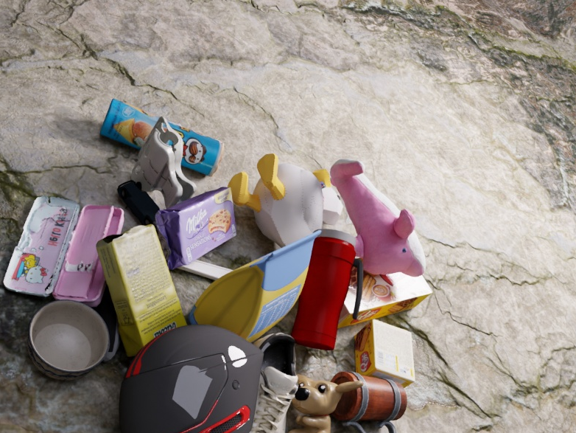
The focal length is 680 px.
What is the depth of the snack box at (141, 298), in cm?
102.3
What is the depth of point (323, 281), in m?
1.125
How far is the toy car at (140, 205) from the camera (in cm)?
118.9
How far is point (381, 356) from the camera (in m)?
1.175
